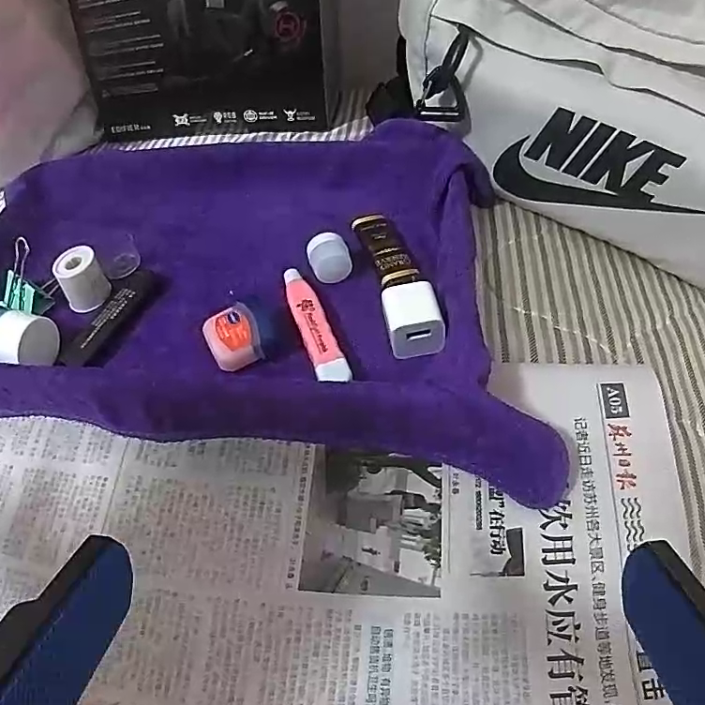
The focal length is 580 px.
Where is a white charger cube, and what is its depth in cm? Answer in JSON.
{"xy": [413, 322], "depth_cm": 28.0}
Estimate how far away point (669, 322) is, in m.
0.322
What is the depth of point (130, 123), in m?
0.446
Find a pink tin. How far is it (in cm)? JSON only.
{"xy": [233, 332], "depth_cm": 28.7}
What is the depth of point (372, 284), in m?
0.332
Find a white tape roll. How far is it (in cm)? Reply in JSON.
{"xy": [81, 276], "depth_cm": 30.9}
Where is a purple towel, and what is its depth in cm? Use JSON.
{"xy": [216, 189], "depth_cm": 38.5}
